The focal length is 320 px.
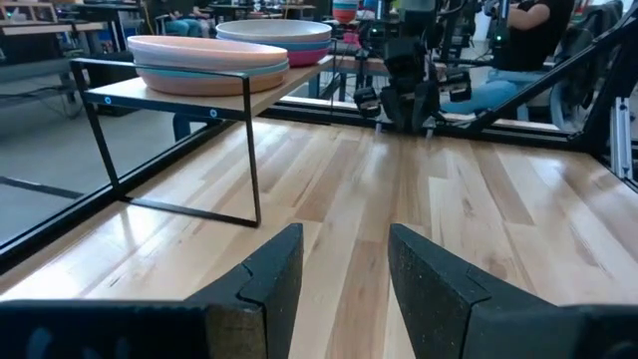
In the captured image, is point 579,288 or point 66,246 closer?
point 579,288

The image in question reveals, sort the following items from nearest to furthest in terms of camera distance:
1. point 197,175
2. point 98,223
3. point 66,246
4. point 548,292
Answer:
1. point 548,292
2. point 66,246
3. point 98,223
4. point 197,175

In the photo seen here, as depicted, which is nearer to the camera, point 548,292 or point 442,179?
point 548,292

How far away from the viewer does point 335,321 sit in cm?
27.7

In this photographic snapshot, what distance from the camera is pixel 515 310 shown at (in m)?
0.052

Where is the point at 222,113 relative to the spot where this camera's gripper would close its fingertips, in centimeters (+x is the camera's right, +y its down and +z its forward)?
(-10.8, -8.8, 21.1)

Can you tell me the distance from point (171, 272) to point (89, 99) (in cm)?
21.7

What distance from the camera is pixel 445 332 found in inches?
2.73

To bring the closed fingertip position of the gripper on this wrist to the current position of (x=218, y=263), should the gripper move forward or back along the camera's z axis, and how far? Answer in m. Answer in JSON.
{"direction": "forward", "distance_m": 0.223}

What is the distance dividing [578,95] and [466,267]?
7.546 ft

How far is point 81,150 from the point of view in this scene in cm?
250.1

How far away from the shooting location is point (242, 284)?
65 mm

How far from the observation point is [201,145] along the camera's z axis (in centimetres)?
60.2

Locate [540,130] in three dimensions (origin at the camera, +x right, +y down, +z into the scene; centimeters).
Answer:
(47.9, -11.4, 69.9)

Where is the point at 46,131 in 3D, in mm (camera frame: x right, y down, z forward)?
(-2414, -451, 2804)

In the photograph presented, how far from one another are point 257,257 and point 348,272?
26.6 cm

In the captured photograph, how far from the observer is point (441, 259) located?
3.07 inches

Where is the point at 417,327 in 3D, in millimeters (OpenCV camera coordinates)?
(25, 37, 83)

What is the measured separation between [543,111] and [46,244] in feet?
7.755

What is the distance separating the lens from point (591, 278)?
0.333 m

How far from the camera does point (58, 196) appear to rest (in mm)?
1932

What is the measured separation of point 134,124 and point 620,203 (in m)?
3.429

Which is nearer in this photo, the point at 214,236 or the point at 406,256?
the point at 406,256

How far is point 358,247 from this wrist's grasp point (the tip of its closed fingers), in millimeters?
262

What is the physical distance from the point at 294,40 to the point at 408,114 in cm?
21.4

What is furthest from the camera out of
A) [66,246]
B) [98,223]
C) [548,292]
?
[98,223]

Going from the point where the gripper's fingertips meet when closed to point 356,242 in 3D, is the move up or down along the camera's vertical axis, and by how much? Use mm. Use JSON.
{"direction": "down", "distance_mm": 50}
